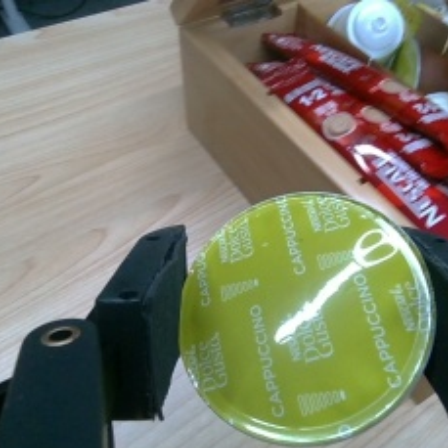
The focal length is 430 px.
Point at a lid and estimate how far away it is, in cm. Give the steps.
Position in the image: (308, 317)
Endpoints: (180, 319), (433, 319)
Size in the image = 433 - 180 = 253 px
Actual size: about 4.4 cm
Depth = focal length * actual size / size in the image = 430 * 4.4 / 253 = 7.5 cm
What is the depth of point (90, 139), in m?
0.292
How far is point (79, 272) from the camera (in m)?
0.231
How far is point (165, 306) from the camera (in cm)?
7.6
